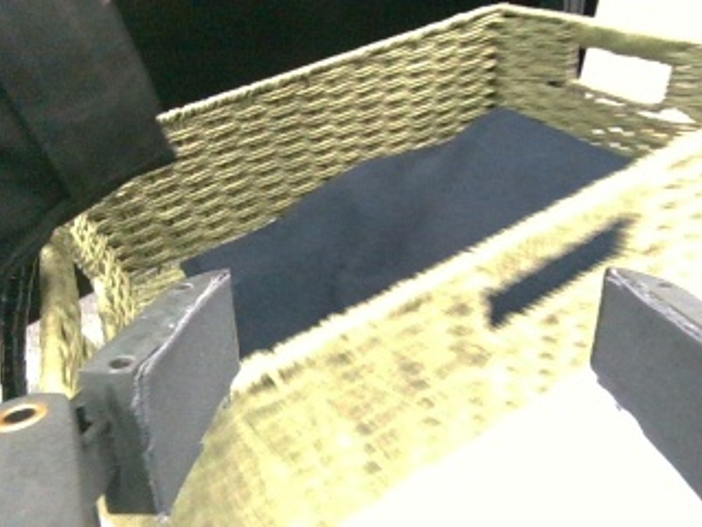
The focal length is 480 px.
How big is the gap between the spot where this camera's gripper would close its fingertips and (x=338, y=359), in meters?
0.056

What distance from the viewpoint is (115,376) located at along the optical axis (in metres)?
0.065

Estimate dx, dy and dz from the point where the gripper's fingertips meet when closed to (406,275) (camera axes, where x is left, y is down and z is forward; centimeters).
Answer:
(-2.3, 0.2, 20.3)

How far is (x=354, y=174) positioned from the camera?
1.273ft

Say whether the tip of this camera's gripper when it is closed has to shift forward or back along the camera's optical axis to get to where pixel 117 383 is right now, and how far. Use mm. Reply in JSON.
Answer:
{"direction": "back", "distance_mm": 46}

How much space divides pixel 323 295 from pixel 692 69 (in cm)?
27.4

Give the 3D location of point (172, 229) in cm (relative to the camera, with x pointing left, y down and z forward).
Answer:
(13.9, -2.7, 38.0)

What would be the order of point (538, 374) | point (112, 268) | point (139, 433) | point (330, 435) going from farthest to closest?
point (112, 268), point (538, 374), point (330, 435), point (139, 433)

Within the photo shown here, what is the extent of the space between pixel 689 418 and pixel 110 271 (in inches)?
13.13

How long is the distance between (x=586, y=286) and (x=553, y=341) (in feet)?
0.100

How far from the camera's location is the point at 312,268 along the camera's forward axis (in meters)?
0.341

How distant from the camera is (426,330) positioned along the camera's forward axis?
6.77 inches

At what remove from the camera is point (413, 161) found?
1.298 feet

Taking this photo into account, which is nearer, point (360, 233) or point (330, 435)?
point (330, 435)

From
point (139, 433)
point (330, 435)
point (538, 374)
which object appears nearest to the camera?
point (139, 433)

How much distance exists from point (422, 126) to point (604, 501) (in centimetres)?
32.8

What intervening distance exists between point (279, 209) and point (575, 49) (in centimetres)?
26.7

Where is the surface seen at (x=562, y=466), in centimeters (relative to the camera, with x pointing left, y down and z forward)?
(-10.1, 9.6, 22.1)

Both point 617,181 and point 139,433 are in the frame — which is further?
point 617,181

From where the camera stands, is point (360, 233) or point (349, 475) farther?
point (360, 233)

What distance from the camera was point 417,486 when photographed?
227 millimetres

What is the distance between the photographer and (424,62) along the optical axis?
403 mm

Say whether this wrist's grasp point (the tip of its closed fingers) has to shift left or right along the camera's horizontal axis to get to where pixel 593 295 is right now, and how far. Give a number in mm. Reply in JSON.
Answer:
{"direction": "right", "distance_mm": 99}

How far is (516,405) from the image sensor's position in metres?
0.237

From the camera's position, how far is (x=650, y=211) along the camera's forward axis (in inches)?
8.00

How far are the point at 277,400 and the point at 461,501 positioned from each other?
0.387 feet

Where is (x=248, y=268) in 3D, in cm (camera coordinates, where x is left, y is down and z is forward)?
(7.3, 0.4, 34.8)
